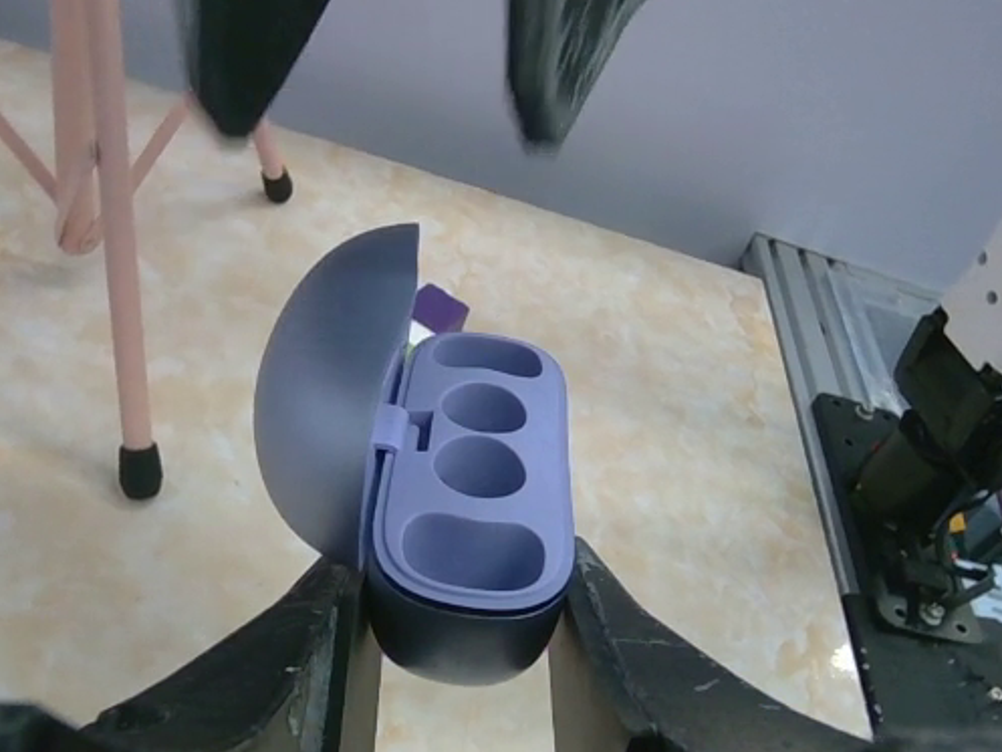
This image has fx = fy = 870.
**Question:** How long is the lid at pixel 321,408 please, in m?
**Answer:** approximately 0.047 metres

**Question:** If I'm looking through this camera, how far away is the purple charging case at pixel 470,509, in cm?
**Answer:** approximately 11.6 centimetres

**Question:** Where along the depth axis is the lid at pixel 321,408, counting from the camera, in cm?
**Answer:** approximately 11.7 centimetres

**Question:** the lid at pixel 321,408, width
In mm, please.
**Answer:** approximately 17 millimetres

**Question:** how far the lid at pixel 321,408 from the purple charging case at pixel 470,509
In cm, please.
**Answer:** approximately 2.4 centimetres

